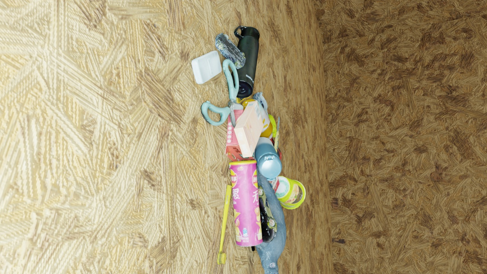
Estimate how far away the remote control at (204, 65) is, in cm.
80.9
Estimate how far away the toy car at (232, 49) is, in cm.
91.5
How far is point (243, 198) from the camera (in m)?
0.86
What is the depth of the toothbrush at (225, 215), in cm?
83.1
